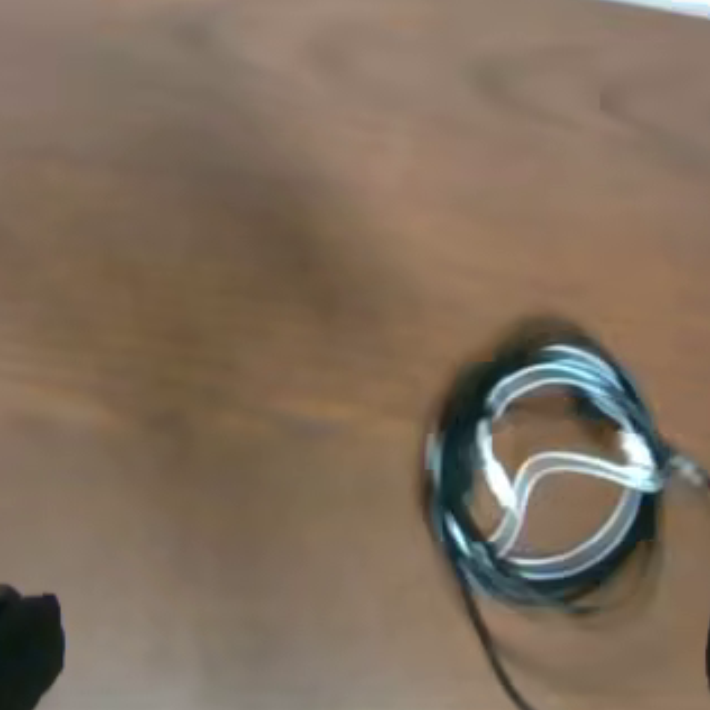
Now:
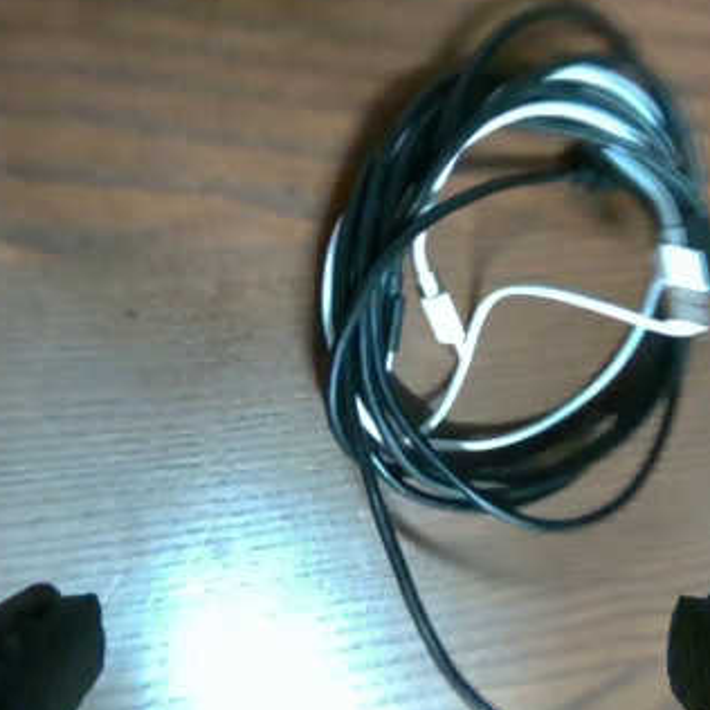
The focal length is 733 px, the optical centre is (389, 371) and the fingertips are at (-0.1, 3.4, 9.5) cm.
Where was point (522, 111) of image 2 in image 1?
[533, 367]
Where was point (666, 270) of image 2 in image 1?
[629, 455]
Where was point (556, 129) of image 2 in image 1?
[555, 379]
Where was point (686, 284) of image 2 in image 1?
[641, 461]
